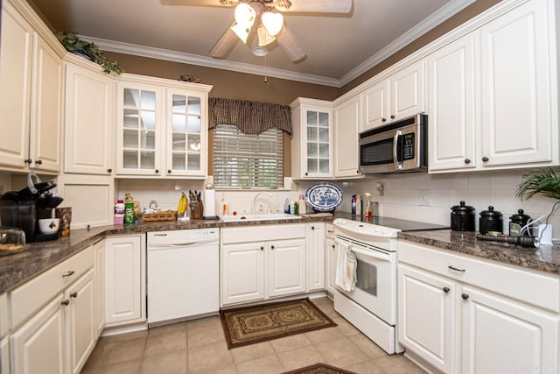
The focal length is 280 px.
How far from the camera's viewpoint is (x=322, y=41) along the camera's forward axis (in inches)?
111

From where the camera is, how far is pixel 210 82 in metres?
3.23

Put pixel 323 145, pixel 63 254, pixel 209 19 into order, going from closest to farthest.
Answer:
pixel 63 254 < pixel 209 19 < pixel 323 145

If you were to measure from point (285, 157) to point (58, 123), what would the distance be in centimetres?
226

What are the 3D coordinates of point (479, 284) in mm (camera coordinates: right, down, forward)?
(1082, 525, 1509)

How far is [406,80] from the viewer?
2.33 m

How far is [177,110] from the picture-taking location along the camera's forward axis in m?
2.80

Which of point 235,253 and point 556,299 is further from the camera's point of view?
point 235,253

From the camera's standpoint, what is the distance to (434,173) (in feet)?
7.38

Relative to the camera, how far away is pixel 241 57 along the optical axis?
10.3 feet

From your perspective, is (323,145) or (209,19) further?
(323,145)

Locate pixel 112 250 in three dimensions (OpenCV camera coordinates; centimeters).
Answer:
(-136, 52, 226)

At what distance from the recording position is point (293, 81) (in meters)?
3.62

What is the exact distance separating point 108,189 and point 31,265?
131 cm

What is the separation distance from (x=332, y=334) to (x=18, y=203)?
242 cm

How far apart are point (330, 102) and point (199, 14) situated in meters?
1.70

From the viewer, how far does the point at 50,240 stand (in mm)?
1839

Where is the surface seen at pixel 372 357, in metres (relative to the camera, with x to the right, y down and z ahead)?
(0.67, 1.24, 2.02)

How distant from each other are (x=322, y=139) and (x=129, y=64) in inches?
89.2

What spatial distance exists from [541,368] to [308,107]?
284 cm

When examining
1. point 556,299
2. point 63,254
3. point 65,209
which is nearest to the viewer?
point 556,299

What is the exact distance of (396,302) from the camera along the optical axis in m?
2.03

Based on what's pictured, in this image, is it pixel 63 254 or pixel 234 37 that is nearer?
pixel 63 254
